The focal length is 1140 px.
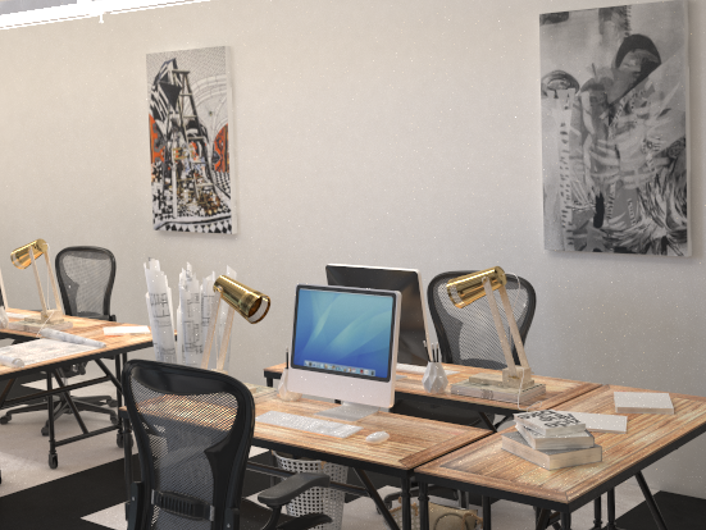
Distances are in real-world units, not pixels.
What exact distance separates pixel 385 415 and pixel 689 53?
2.33 m

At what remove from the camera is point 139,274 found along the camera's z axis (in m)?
7.79

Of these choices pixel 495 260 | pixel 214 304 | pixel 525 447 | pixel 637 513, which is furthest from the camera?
pixel 495 260

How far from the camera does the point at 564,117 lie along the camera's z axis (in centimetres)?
567

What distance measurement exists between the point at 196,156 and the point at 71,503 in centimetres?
254

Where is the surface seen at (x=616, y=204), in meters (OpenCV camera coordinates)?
(1.27, -0.30, 5.57)

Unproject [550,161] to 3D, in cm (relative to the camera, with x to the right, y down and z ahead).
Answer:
(98, -52, 575)

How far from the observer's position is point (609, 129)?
18.2 feet

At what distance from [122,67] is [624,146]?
368 cm

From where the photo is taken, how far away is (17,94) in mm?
8411

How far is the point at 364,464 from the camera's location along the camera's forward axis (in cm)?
376

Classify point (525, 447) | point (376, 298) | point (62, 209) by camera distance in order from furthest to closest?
point (62, 209), point (376, 298), point (525, 447)

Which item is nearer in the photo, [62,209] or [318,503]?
[318,503]

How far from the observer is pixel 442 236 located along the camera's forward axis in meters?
6.25

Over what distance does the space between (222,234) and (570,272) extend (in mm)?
2422

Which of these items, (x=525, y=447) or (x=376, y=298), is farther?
(x=376, y=298)

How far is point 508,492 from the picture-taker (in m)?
3.45

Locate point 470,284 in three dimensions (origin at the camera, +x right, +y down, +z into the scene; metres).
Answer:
(0.47, 0.08, 4.60)

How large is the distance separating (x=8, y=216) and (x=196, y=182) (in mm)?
2154

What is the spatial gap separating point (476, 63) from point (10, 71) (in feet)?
13.4

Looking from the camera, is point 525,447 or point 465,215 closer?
point 525,447

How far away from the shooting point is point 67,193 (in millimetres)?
8175

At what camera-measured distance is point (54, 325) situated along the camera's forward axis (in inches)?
245
